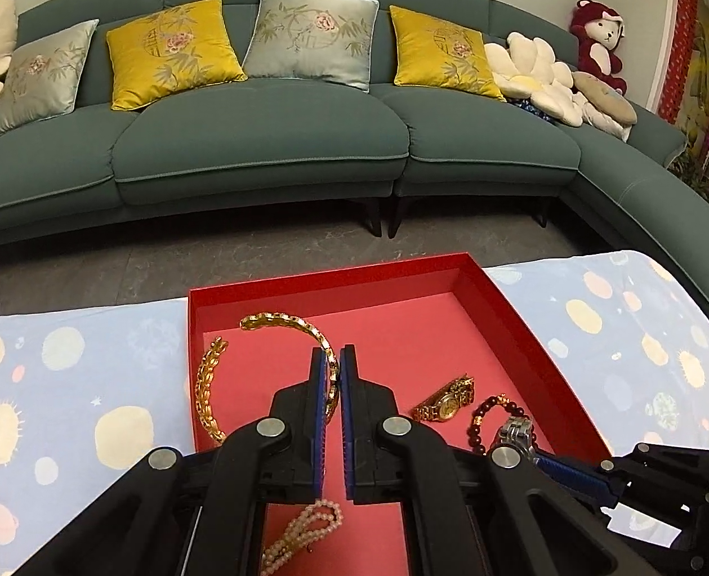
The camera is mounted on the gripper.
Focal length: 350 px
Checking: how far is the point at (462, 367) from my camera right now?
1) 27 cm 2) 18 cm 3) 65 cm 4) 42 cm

1

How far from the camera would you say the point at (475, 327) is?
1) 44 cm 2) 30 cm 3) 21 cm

2

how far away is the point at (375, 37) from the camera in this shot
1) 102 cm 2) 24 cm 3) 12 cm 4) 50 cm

1

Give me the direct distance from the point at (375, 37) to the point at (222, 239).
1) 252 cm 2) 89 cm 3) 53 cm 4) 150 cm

2

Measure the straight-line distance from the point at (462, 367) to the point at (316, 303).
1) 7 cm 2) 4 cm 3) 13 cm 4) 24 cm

3

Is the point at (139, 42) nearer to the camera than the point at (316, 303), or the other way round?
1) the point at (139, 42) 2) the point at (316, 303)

2

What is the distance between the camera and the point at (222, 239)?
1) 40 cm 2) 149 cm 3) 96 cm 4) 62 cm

3

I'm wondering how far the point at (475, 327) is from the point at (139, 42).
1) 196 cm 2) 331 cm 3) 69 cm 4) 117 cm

4

